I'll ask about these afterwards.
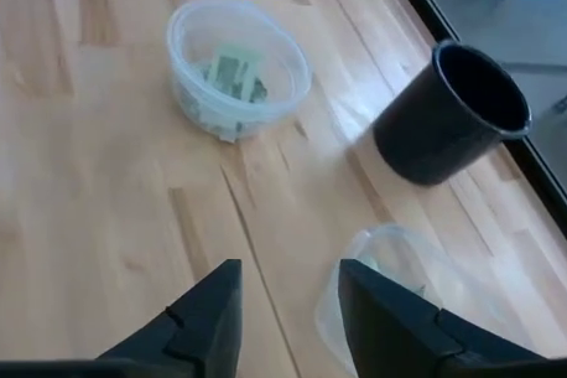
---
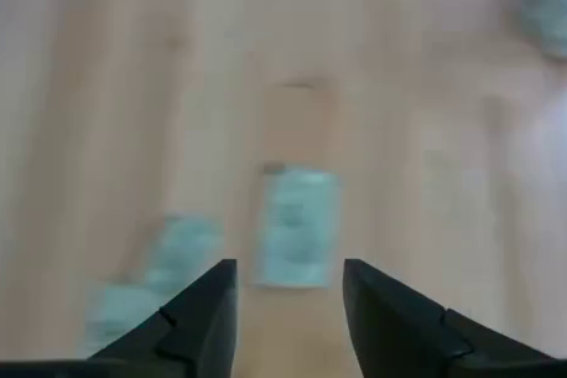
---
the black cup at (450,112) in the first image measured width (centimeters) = 8.3
